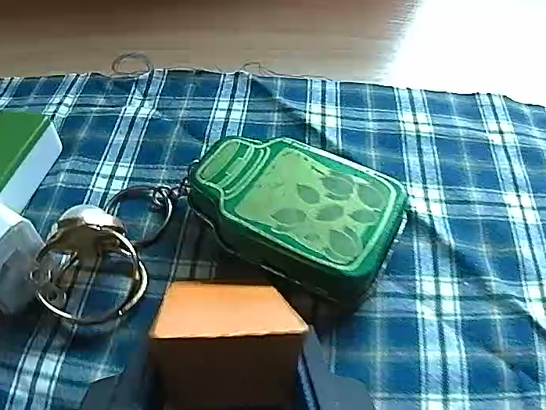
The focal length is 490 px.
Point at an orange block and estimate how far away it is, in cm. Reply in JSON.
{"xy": [226, 353], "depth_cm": 9.7}
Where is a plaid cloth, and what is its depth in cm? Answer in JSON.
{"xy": [541, 275], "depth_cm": 13.6}
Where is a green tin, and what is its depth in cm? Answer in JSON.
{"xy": [299, 216], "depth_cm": 13.7}
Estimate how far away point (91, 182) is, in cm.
17.5
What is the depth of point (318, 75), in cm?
20.9
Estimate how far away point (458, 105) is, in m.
0.190
